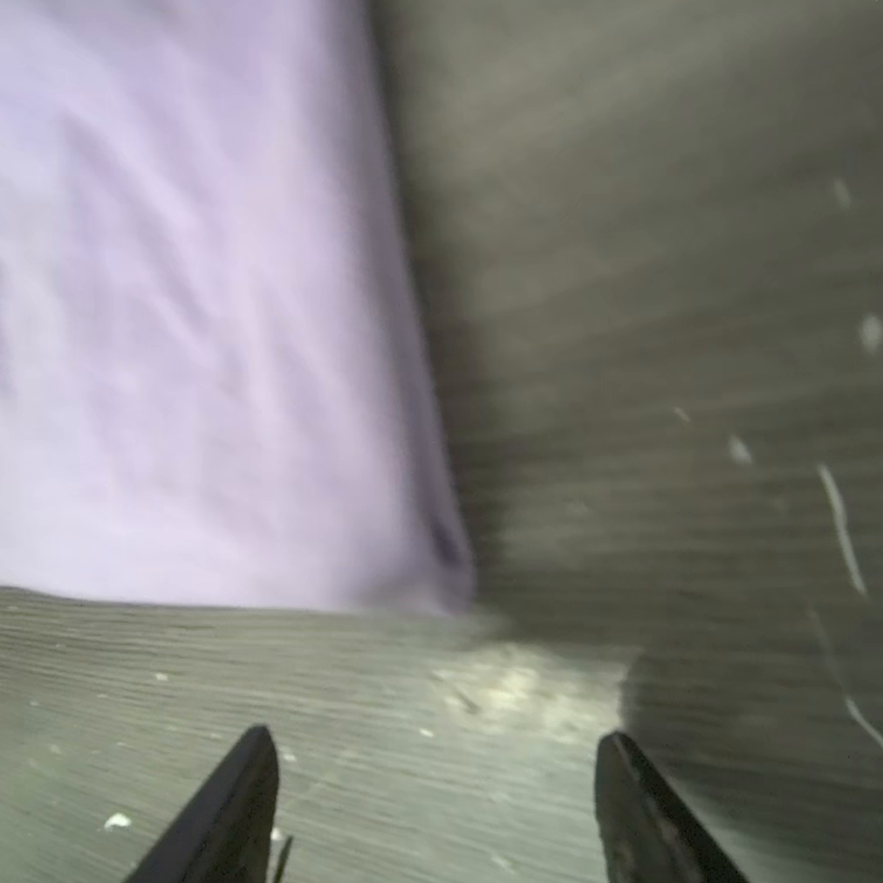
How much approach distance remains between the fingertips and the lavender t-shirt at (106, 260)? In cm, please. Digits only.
5.1

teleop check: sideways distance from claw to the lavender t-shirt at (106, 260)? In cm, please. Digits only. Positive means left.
+6.1

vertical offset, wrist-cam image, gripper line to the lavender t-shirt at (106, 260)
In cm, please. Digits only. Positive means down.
-6.3

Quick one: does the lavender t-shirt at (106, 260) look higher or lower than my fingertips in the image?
higher

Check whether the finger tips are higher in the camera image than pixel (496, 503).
no

